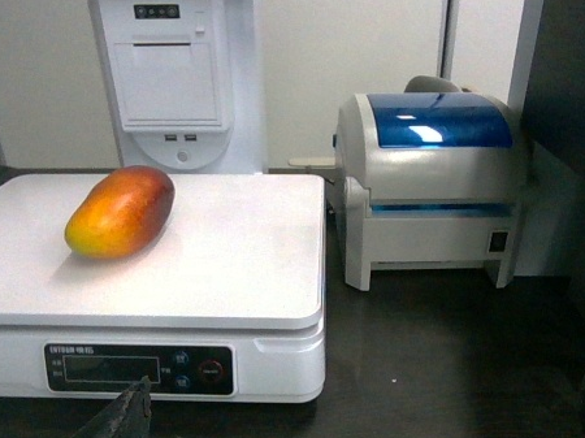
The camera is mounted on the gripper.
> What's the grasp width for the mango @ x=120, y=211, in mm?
60 mm
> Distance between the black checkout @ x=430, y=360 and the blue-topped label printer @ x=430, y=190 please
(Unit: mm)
156 mm
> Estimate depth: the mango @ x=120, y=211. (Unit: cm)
39.2 cm
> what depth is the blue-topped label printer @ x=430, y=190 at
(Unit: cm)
48.5 cm
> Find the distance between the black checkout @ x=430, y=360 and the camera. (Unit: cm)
44.7 cm
